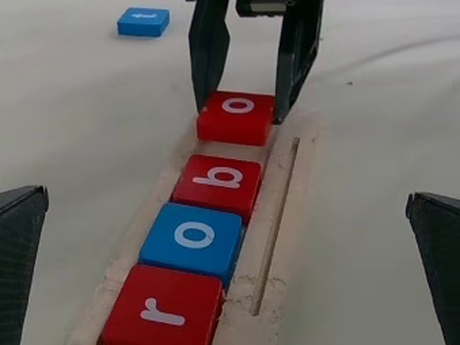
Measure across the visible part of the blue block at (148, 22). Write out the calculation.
Real size ~ 3.4 cm
Edges: (117, 22), (168, 22)
Size in the image = 168 - 117 = 51 px
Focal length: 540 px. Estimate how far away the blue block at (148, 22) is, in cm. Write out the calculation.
Distance = focal length * real size / size in the image = 540 * 3.4 / 51 = 36.0 cm
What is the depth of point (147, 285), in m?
0.160
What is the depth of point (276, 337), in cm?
15.1
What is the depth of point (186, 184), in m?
0.203
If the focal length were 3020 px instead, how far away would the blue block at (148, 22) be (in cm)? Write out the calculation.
Distance = focal length * real size / size in the image = 3020 * 3.4 / 51 = 201.3 cm
